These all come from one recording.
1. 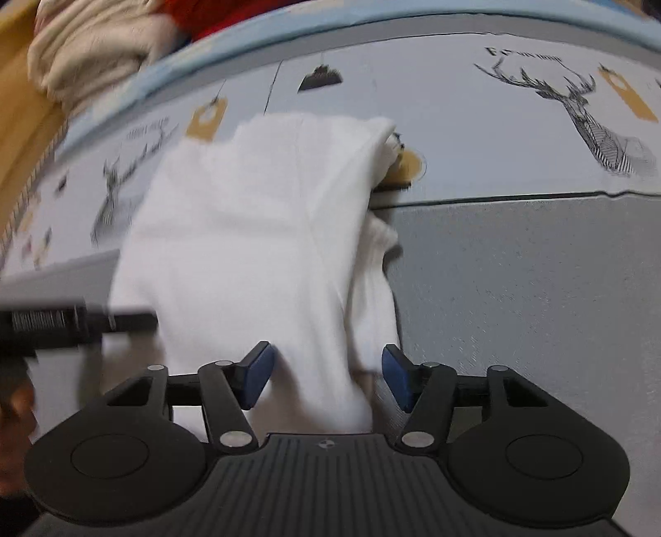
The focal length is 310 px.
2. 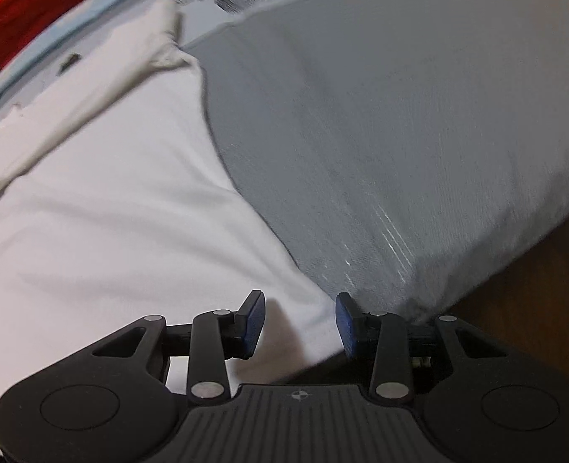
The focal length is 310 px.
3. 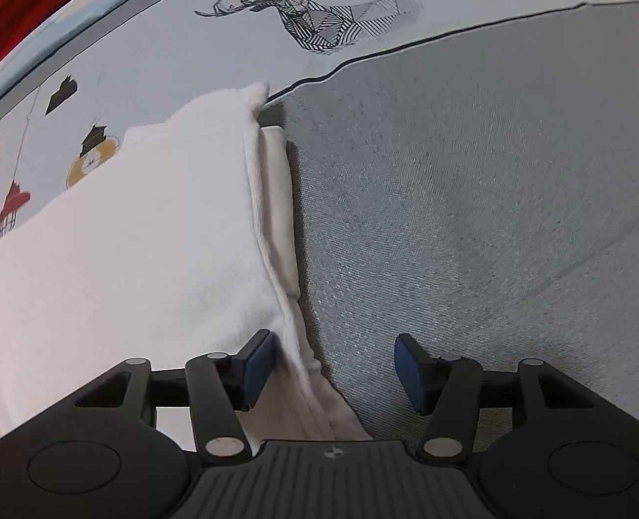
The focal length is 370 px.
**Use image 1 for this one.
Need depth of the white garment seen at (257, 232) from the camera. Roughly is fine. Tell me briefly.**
Looks like 197 millimetres.

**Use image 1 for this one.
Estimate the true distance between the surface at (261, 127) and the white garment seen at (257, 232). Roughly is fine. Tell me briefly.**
Just about 103 millimetres.

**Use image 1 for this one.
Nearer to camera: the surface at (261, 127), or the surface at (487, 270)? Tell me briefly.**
That would be the surface at (487, 270).

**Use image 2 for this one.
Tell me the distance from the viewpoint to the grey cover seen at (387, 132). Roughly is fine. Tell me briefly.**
It's about 212 millimetres away.

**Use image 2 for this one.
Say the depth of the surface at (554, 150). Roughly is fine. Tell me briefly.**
Estimated at 178 millimetres.

